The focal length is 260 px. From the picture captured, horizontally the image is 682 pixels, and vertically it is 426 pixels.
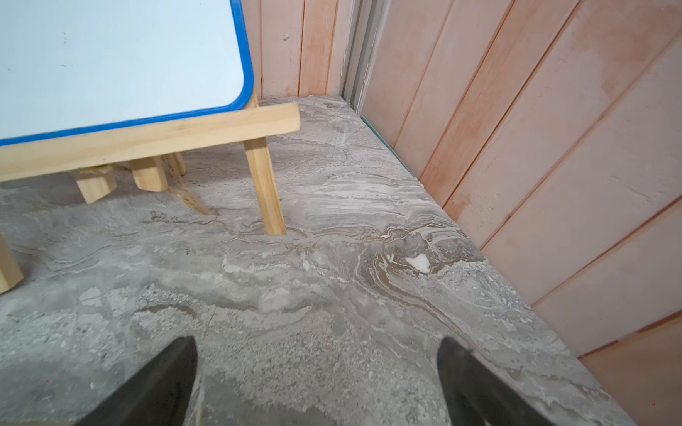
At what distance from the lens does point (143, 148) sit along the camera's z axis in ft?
0.418

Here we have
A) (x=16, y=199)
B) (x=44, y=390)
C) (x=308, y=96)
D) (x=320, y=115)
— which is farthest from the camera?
(x=308, y=96)

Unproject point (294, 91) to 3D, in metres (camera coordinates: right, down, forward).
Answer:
(-0.084, -0.200, 0.442)

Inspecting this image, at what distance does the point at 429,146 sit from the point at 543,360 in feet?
0.871

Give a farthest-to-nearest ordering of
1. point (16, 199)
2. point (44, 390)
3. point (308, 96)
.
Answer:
point (308, 96) → point (16, 199) → point (44, 390)

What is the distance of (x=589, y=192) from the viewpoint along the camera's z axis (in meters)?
0.250

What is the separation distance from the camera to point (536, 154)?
28.0 centimetres

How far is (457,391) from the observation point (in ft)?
0.298

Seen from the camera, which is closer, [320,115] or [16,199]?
[16,199]

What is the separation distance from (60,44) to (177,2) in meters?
0.061

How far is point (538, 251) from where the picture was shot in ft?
0.962

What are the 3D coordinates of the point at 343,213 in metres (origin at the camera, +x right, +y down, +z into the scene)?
(0.001, 0.000, 0.268)

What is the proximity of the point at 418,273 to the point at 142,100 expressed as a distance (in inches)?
9.18

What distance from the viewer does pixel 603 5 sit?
0.221 m

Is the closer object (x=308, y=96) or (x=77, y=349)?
(x=77, y=349)

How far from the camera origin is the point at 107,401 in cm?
5.9

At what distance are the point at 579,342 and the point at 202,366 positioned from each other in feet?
1.097

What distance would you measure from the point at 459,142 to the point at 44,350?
42.3cm

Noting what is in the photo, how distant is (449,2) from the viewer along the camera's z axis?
1.080 ft

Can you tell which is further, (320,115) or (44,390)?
(320,115)

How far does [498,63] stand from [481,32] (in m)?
0.042

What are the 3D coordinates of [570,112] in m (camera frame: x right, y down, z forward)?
(0.204, -0.084, 0.251)

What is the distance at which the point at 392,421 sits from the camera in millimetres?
163
